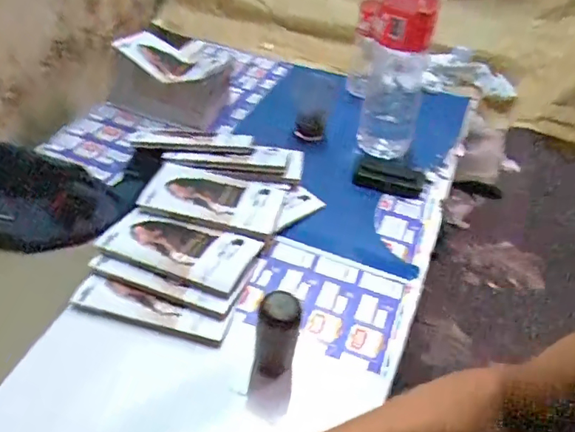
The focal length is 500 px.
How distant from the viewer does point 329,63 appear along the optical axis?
107.5 centimetres

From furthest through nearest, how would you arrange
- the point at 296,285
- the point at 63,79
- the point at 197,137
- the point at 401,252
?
1. the point at 63,79
2. the point at 197,137
3. the point at 401,252
4. the point at 296,285

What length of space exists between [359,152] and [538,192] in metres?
0.779

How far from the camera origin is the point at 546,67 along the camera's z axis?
0.922 meters

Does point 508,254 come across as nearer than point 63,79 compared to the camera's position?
No

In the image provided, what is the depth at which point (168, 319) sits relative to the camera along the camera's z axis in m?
0.553

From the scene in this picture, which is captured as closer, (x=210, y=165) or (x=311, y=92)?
(x=210, y=165)

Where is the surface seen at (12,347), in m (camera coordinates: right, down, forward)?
(-0.341, 0.162, 0.623)

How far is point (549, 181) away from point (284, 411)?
1.074 metres

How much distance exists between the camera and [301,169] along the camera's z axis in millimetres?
773

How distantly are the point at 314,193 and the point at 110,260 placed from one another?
301 mm

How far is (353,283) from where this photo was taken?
61.5cm

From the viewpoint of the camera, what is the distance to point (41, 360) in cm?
51.9

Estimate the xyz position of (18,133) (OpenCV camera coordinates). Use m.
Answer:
(-0.441, -0.135, 0.826)

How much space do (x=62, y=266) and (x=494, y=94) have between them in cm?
85.2

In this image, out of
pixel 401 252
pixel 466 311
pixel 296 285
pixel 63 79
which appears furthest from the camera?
pixel 466 311

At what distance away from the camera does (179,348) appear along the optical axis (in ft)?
1.775

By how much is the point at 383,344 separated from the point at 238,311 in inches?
6.60

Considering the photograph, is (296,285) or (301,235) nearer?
(296,285)

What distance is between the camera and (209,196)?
0.666m

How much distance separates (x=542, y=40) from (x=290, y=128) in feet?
1.630

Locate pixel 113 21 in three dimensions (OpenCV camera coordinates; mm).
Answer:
(-361, -404, 1046)

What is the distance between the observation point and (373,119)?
784 mm
